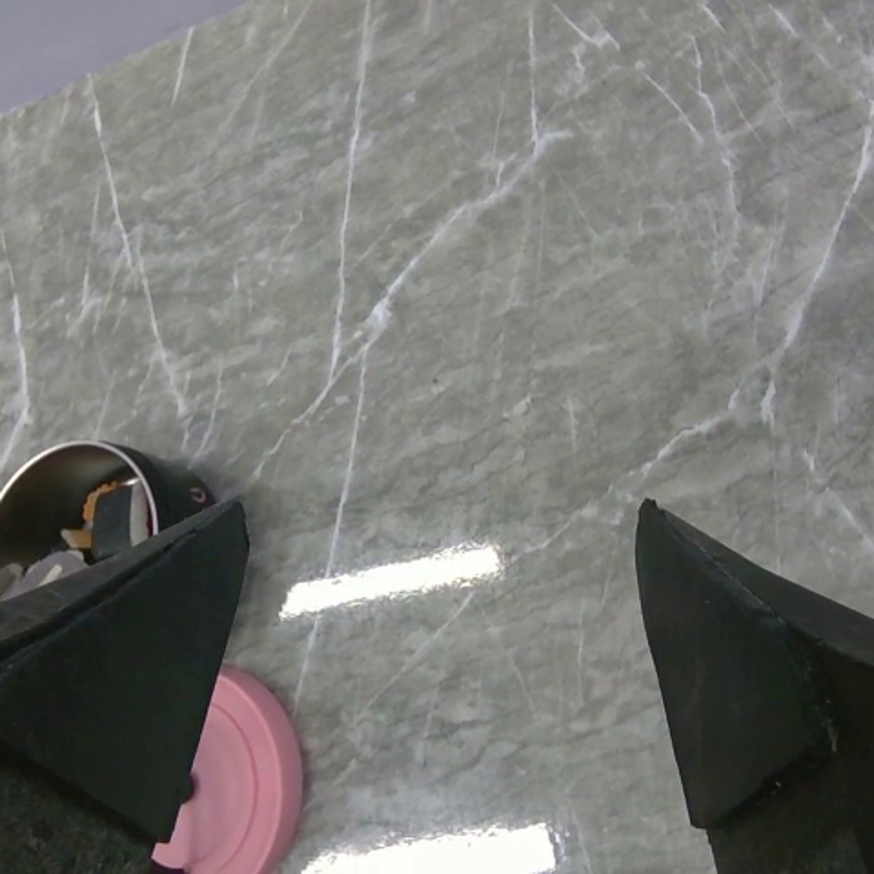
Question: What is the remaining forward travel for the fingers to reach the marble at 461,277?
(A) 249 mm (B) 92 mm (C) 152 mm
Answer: (A)

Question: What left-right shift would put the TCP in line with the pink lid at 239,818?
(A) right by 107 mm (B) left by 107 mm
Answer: (B)

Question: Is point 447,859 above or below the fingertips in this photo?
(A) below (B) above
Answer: (A)

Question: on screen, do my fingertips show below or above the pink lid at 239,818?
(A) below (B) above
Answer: (B)

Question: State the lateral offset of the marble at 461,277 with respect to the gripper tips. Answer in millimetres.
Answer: right by 3 mm

